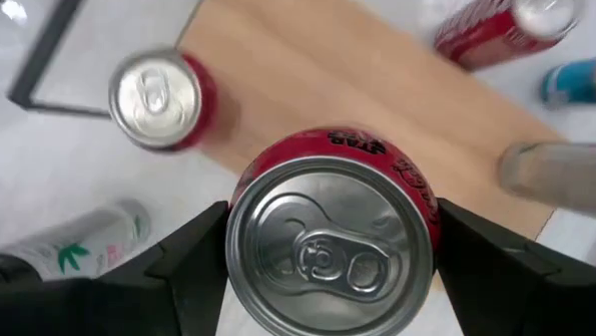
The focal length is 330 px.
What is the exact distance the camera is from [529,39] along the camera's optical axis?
0.787 feet

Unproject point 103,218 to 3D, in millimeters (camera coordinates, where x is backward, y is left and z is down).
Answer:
(-297, 179, 46)

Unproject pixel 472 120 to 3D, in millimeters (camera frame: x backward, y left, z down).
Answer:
(-315, -170, -46)

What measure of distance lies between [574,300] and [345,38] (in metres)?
0.289

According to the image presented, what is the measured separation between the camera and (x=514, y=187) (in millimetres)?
306

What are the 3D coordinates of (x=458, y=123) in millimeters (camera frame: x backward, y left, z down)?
(-315, -157, -43)

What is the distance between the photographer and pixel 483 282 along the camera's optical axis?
7.8 cm

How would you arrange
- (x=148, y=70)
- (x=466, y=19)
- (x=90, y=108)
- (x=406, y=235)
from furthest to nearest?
(x=90, y=108) > (x=466, y=19) > (x=148, y=70) > (x=406, y=235)

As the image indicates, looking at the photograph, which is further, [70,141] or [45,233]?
[70,141]

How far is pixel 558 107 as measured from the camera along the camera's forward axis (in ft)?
1.146

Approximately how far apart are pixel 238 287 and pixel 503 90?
383mm

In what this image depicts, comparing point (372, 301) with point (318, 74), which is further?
point (318, 74)

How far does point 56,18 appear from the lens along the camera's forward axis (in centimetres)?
34.1

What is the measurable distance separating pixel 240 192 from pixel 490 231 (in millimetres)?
66

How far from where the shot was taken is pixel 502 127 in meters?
0.317

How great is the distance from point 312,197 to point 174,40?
1.066ft

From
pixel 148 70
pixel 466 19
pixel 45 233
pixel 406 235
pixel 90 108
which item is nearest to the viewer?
pixel 406 235

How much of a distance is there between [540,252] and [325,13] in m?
0.284

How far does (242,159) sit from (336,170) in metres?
0.237

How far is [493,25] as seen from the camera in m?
0.255

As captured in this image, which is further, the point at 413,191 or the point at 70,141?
the point at 70,141

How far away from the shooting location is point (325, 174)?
85 millimetres

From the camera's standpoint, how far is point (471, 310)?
82mm
